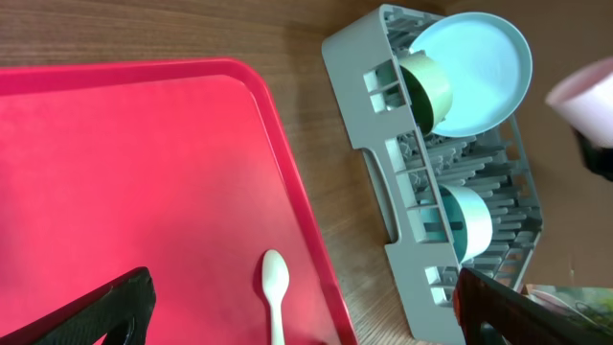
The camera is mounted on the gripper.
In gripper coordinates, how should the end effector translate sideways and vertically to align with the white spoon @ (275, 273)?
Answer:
1.3 in left, 6.4 in down
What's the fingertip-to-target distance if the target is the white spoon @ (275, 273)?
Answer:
approximately 9.4 in
